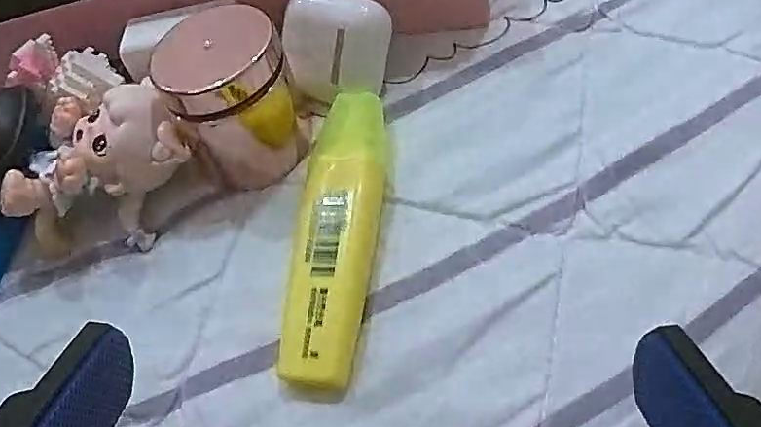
If an object at the centre and the rose-gold jar at pixel (220, 71) were listed from left to right, would the rose-gold jar at pixel (220, 71) be listed after or before the centre object?
before
Would the rose-gold jar at pixel (220, 71) get closer to the centre if the camera's view shifted right?
no
